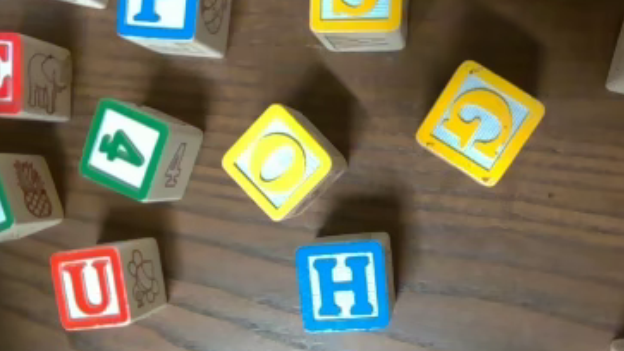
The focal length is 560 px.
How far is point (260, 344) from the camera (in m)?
0.232
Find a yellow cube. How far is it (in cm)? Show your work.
Location: (485, 116)
Endpoints: (454, 164), (506, 83)
Apparent size = √((506 - 454)² + (164 - 83)²) = 96 px
Physical size ≈ 2.9 cm
Distance from the camera = focal length · physical size / apparent size = 560 · 2.9 / 96 = 16.9 cm
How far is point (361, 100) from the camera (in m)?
0.212
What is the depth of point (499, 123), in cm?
17.5
